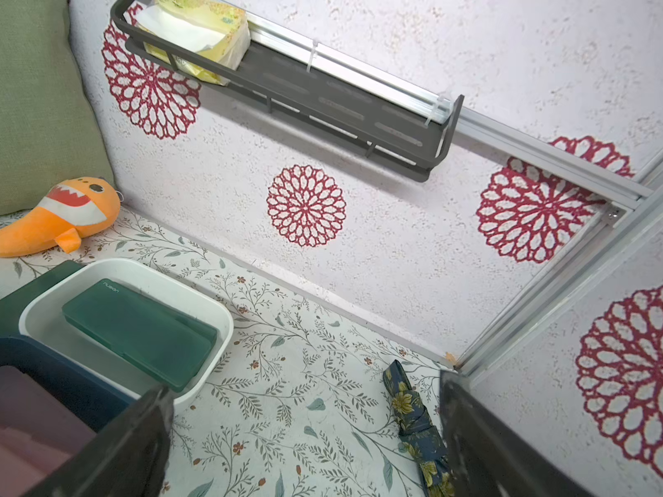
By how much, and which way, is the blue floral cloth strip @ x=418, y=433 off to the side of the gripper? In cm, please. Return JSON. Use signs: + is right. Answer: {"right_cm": 16.8}
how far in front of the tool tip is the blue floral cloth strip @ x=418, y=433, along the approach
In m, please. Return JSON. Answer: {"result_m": 0.194}
